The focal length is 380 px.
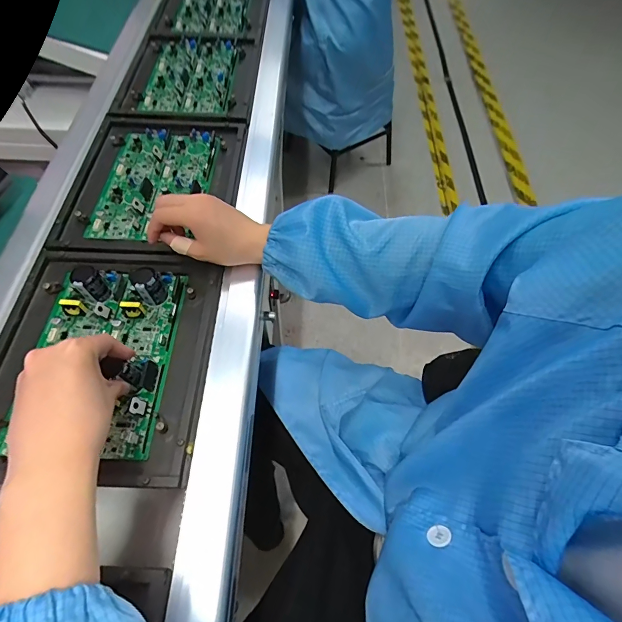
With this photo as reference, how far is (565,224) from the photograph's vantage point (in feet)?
1.033

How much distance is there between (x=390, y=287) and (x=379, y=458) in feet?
0.706

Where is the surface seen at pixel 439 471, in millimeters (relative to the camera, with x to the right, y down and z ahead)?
(125, 156, 368)

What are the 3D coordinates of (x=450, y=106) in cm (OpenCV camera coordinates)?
(72.1, -105.4, 194.8)

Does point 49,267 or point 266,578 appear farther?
point 266,578

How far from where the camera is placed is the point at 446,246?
1.281ft

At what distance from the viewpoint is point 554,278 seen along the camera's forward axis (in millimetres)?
278

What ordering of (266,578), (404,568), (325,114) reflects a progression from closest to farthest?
(404,568) → (266,578) → (325,114)

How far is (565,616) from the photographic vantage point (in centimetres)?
16.5

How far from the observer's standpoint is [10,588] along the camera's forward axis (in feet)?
0.678

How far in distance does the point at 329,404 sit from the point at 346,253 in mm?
247

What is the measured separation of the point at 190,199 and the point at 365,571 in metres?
0.487

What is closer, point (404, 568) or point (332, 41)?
point (404, 568)

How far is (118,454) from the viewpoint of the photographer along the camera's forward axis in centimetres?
37.3

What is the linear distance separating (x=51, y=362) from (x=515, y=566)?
1.073 feet

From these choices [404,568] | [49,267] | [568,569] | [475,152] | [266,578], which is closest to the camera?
[568,569]

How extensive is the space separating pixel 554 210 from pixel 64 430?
43.5 cm

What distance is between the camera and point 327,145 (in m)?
1.454

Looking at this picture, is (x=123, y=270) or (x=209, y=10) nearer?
(x=123, y=270)

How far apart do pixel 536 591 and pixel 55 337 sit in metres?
0.484

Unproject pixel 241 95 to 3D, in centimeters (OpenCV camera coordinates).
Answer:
(-12.0, -37.3, 65.6)

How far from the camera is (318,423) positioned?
21.91 inches

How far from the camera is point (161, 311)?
45.6 cm
